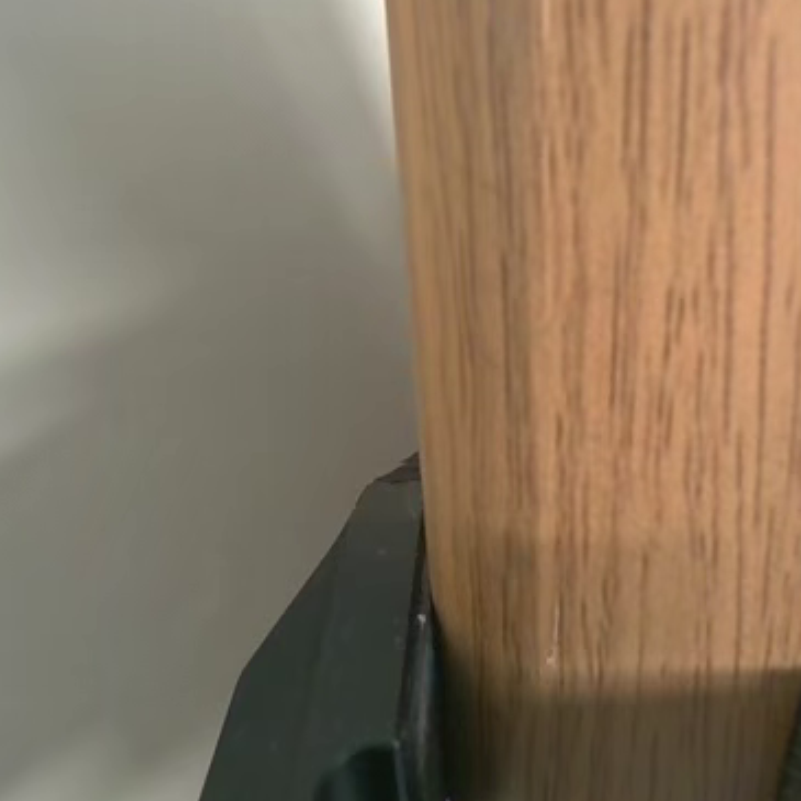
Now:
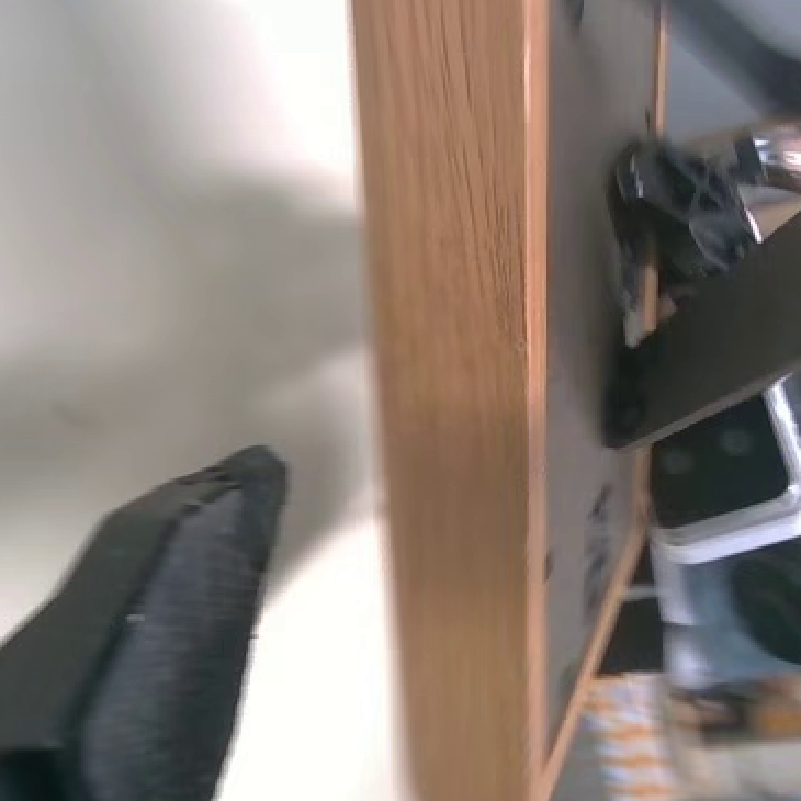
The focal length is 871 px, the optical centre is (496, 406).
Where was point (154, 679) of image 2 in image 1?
on the gripper
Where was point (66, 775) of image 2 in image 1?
on the gripper
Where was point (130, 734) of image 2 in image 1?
on the gripper
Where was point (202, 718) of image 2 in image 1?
on the gripper
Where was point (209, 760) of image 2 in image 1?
on the gripper
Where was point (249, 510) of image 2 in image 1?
on the gripper
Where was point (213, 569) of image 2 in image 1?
on the gripper
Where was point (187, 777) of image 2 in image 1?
on the gripper
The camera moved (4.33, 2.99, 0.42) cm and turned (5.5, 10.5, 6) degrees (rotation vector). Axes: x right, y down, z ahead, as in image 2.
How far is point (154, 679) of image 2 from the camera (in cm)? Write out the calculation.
In image 1: it moves with the camera, so can't triangulate
Depth by eye ≈ 6.8 cm
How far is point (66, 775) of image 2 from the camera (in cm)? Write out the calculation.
In image 1: it moves with the camera, so can't triangulate
Depth by eye ≈ 5.8 cm
